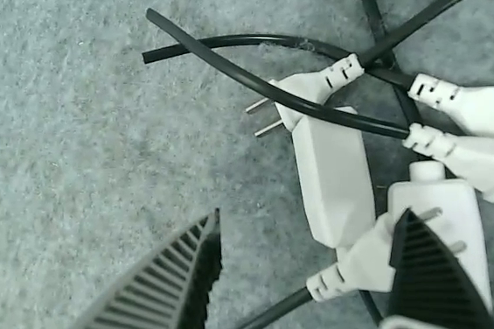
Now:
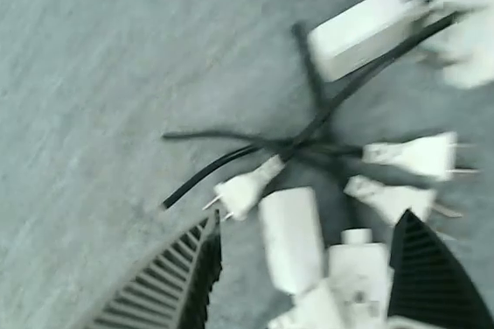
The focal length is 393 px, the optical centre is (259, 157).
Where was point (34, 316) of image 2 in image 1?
[31, 271]
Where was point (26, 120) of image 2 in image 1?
[13, 46]
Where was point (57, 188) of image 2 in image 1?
[50, 124]
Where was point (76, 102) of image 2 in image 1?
[67, 21]
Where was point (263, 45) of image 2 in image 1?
out of view
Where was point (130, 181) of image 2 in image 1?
[132, 113]
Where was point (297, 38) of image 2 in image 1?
out of view
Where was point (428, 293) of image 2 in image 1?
on the gripper
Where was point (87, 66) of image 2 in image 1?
out of view
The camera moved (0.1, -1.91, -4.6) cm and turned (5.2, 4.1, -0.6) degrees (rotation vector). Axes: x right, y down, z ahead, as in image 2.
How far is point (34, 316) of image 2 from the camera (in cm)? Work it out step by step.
In image 1: (31, 271)
Lens distortion: small
Corrected for the turn = (31, 271) rotated by (-5.2, -4.1, 0.6) degrees = (-18, 315)
Disparity in x = -18 - 34 = -52 px
Pixels from centre = -18 - 259 = -277 px
Depth = (focal length × move right - pixels from centre × move ahead) / disparity = (393 × 0.1 - (-277) × (-4.6)) / (-52) = (39.3 - 1274.2) / (-52) = -1234.9 / (-52) = 23.7 cm
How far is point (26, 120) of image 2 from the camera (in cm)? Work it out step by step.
In image 1: (13, 46)
Lens distortion: small
Corrected for the turn = (13, 46) rotated by (-5.2, -4.1, 0.6) degrees = (-21, 76)
Disparity in x = -21 - 26 = -47 px
Pixels from centre = -21 - 259 = -280 px
Depth = (focal length × move right - pixels from centre × move ahead) / disparity = (393 × 0.1 - (-280) × (-4.6)) / (-47) = (39.3 - 1288) / (-47) = -1248.7 / (-47) = 26.6 cm
